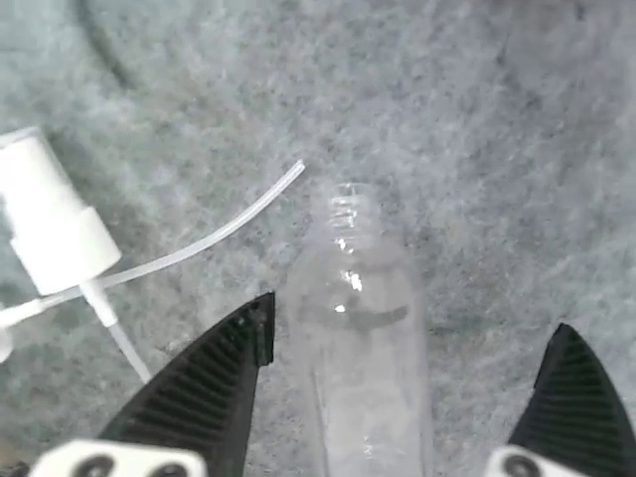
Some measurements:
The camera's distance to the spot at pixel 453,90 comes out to 144 mm.
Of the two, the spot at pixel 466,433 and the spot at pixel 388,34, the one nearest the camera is the spot at pixel 388,34.
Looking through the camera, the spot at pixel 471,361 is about 181 mm away.
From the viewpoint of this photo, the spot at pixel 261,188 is 146 mm away.
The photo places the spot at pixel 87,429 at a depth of 167 mm.
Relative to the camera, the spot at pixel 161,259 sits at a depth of 149 mm.
